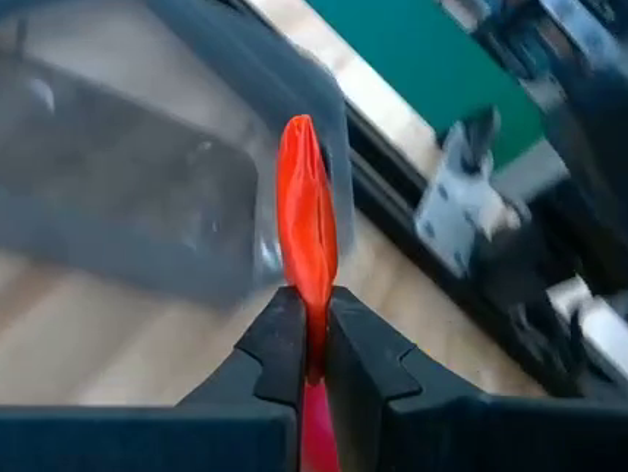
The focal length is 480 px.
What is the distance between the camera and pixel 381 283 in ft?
1.107

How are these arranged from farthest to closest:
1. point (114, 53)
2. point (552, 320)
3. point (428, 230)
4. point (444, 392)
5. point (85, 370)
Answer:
point (552, 320) > point (428, 230) > point (114, 53) > point (85, 370) > point (444, 392)

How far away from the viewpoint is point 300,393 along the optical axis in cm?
6.1

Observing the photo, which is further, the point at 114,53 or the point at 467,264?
the point at 467,264

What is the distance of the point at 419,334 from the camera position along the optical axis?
337mm

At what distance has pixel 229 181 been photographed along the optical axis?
0.297 metres

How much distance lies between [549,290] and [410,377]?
0.319 m

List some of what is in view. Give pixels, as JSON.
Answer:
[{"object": "dark see-through basket", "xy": [91, 153]}]

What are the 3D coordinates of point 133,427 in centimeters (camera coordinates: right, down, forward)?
(-1.3, 1.4, 3.4)

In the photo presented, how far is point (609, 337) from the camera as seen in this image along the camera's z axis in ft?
1.553

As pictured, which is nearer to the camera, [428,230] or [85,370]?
[85,370]

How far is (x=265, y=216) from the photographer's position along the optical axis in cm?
30.1

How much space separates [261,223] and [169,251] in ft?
0.271

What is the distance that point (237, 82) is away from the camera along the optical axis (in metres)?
0.338

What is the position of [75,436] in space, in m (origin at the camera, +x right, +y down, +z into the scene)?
(-0.018, 0.015, 0.033)

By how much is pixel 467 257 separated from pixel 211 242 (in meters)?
0.206

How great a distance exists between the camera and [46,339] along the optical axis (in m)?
0.194

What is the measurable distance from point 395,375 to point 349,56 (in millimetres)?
441
